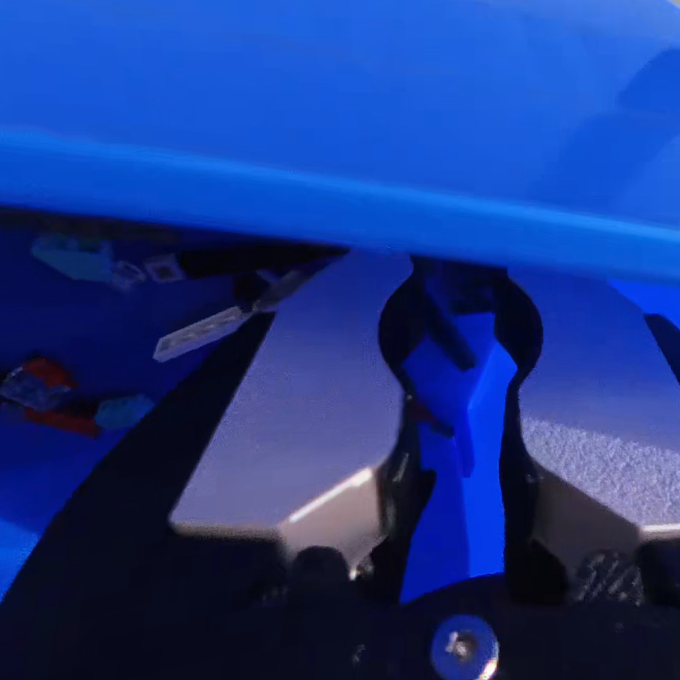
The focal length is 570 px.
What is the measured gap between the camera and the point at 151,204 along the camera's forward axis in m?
0.04

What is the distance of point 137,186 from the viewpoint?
3.9 cm

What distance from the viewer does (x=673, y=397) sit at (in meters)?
0.07

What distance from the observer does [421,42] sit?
5.5cm

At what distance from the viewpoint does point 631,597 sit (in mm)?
57

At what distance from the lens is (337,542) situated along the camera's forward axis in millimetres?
73

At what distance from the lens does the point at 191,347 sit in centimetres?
19.5

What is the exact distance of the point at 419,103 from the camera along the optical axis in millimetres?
45
